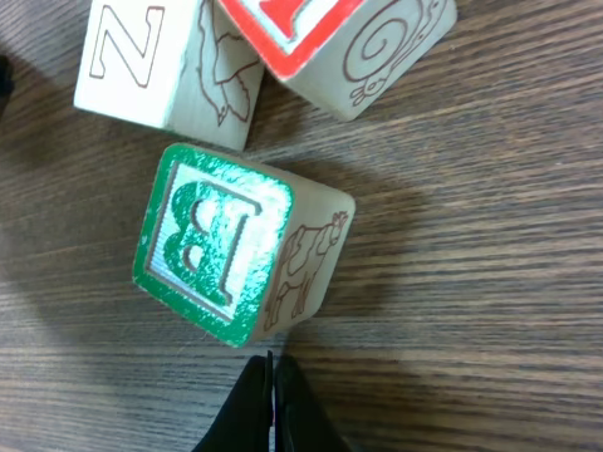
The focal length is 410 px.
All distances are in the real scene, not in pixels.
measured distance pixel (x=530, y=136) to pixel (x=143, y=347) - 11.1 cm
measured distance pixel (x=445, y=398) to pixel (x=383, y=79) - 6.4 cm
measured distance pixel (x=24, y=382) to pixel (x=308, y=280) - 13.2 cm
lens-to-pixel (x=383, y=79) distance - 8.1 cm
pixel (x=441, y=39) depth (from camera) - 8.2 cm
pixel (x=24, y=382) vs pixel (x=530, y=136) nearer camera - Pixel (x=530, y=136)
